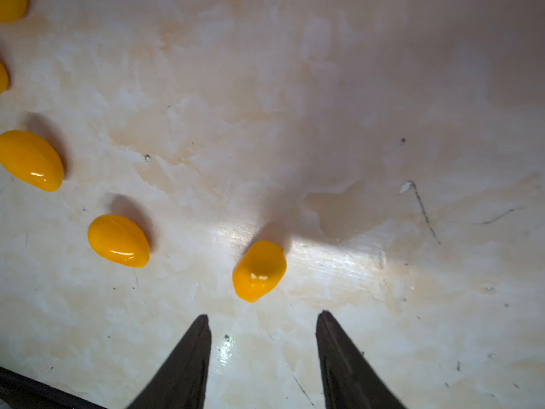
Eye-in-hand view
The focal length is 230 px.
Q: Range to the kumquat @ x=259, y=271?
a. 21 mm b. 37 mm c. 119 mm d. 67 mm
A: c.
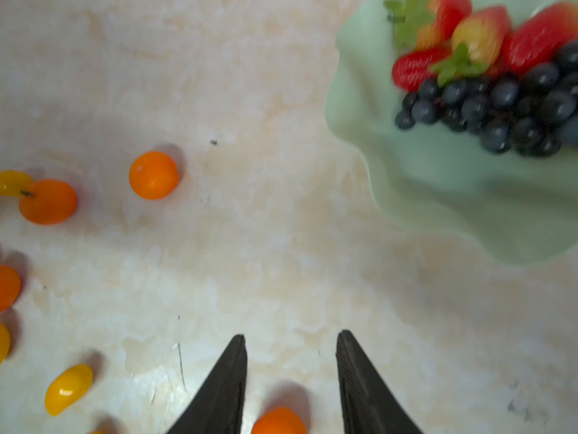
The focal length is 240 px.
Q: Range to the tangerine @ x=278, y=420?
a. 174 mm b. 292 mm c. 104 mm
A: a.
